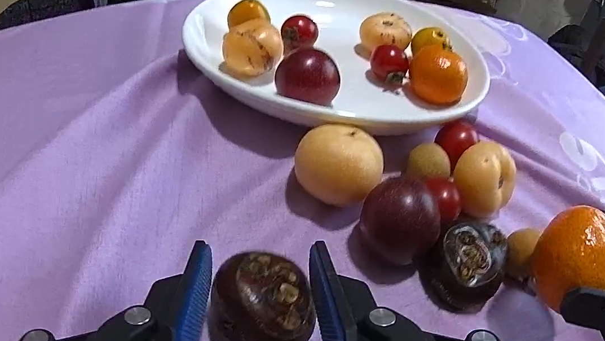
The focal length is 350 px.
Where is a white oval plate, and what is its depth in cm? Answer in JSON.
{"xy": [372, 123], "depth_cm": 17.9}
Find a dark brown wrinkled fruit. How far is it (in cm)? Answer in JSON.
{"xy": [261, 305], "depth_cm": 10.5}
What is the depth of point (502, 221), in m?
0.173
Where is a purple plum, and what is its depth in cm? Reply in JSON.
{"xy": [400, 221], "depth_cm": 13.6}
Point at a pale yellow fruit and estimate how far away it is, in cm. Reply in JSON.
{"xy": [338, 165], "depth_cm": 15.7}
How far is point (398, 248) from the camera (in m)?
0.138
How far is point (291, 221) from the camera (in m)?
0.175
